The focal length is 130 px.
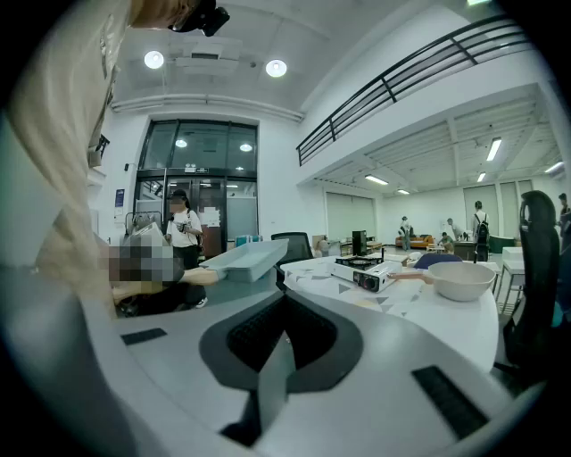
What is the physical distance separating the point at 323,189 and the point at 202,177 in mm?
3911

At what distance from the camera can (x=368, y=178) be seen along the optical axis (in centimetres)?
317.1

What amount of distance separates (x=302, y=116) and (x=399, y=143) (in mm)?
3233

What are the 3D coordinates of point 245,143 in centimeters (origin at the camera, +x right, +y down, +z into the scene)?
(-128.0, -262.4, 378.0)

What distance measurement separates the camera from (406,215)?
15.830 ft

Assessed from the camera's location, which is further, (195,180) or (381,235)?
(381,235)

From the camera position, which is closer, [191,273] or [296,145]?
[191,273]

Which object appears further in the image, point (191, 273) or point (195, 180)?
point (195, 180)

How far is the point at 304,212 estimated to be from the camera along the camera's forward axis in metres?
4.33

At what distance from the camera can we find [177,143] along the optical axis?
9.658ft

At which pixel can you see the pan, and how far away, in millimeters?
(239, 260), 418 millimeters

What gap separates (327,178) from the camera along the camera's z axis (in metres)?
4.35

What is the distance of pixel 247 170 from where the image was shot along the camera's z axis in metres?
3.75

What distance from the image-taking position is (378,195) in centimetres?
577.8

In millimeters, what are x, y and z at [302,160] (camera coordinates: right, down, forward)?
(492, -2079, 3982)

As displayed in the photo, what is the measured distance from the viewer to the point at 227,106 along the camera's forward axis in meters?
3.13

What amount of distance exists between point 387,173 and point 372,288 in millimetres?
4403

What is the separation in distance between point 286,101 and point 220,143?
95.09 inches
